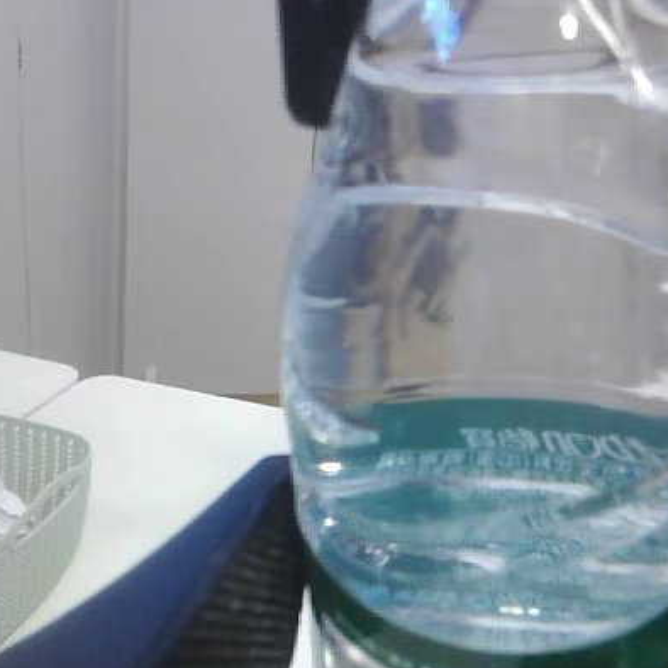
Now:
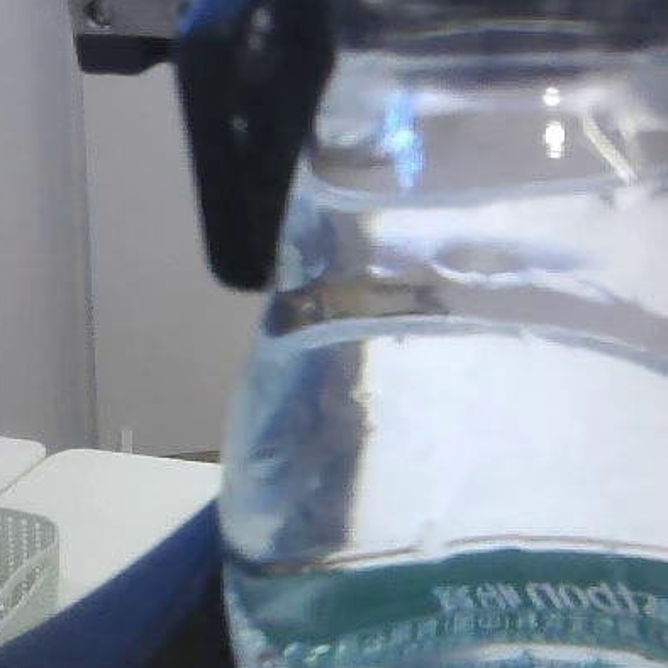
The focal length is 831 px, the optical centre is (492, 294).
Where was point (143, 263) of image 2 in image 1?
[177, 203]
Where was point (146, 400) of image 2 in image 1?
[172, 339]
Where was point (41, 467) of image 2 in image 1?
[73, 389]
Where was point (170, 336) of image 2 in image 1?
[199, 278]
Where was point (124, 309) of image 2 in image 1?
[156, 247]
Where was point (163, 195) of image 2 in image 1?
[201, 137]
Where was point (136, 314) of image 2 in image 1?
[167, 253]
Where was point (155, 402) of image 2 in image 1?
[180, 342]
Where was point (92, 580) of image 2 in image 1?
[119, 501]
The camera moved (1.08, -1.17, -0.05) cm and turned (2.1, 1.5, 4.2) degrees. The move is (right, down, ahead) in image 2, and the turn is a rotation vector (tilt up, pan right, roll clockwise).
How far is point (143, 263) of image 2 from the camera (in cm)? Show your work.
Match in image 1: (177, 203)
Lens distortion: small
With the camera's turn undone = (177, 203) rotated by (-2.1, -1.5, -4.2) degrees = (148, 257)
Disparity in y = 257 − 263 = -6 px, too small to triangulate
Estimated depth ≈ 177.8 cm
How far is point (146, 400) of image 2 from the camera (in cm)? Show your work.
Match in image 1: (172, 339)
Lens distortion: small
With the camera's turn undone = (172, 339) rotated by (-2.1, -1.5, -4.2) degrees = (151, 395)
Disparity in x = 151 − 146 = 5 px, too small to triangulate
Estimated depth ≈ 189.6 cm
